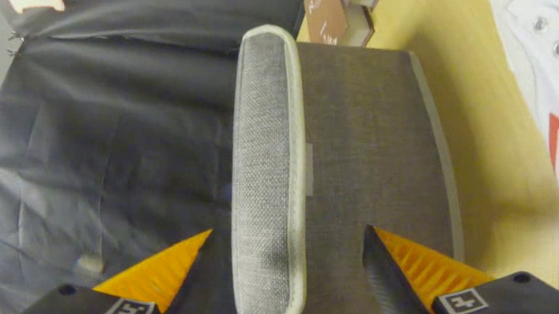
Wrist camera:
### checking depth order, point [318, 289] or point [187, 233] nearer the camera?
point [318, 289]

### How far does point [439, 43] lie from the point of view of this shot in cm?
~24.5 centimeters

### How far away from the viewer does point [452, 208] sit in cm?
~22.1 centimeters

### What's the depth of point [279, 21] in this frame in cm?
~93.8 centimeters

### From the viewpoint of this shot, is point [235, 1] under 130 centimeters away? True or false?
true

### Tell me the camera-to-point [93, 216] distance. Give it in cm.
~84.5 centimeters

